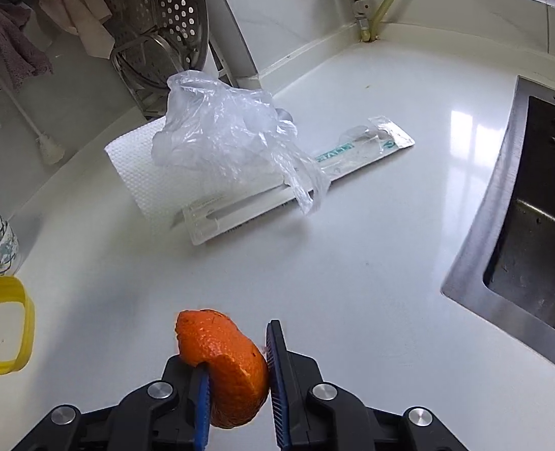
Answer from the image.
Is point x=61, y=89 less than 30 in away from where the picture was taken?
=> Yes
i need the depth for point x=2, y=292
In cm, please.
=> ~15 cm
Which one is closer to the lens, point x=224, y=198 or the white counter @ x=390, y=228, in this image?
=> The white counter @ x=390, y=228
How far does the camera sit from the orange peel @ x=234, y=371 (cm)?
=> ~8 cm
